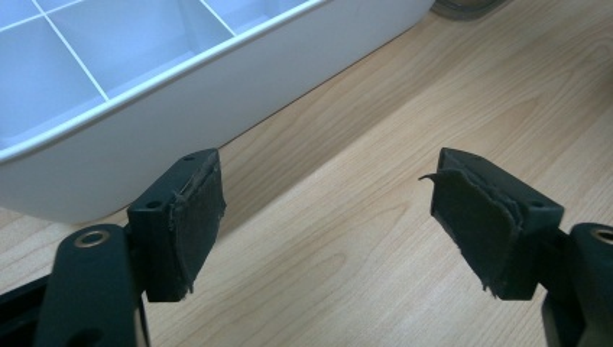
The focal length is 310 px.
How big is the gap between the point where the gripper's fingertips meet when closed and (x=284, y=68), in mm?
69

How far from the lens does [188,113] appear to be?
0.131 meters

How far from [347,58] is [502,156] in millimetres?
122

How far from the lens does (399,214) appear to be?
18.2 centimetres

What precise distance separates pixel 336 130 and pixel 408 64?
83mm

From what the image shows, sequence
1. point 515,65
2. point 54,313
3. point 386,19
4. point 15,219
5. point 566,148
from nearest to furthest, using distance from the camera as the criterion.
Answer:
point 54,313, point 15,219, point 386,19, point 566,148, point 515,65

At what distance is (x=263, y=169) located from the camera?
0.182 m

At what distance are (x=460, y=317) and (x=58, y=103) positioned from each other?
24.5 centimetres

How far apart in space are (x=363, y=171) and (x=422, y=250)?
0.184 ft

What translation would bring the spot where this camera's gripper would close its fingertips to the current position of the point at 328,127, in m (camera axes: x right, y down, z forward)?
(0.009, -0.024, 0.091)

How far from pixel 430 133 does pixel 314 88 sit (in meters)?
0.082

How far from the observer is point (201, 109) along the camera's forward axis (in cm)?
13.5

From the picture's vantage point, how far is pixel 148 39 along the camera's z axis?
17.8 cm

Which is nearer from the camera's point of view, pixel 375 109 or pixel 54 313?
pixel 54 313

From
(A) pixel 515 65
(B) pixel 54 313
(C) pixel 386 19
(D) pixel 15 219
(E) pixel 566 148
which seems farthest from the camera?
(A) pixel 515 65

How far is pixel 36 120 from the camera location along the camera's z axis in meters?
0.171

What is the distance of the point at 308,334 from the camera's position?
5.95 inches

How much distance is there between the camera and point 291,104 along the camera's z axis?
0.664 ft

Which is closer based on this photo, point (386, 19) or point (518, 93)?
point (386, 19)

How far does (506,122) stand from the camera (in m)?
0.220

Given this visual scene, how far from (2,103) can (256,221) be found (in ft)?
0.452

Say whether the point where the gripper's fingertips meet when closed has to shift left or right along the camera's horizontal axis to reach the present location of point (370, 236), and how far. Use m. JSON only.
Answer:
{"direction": "right", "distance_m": 0.031}

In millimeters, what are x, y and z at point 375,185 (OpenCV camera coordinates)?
(41, 7, 187)

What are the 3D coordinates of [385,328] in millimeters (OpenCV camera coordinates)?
(39, 78, 156)

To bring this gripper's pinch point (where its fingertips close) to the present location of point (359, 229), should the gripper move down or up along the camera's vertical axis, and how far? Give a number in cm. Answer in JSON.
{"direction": "down", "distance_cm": 3.6}

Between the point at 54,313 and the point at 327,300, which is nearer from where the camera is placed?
the point at 54,313

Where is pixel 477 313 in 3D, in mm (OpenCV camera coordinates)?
(91, 74, 165)
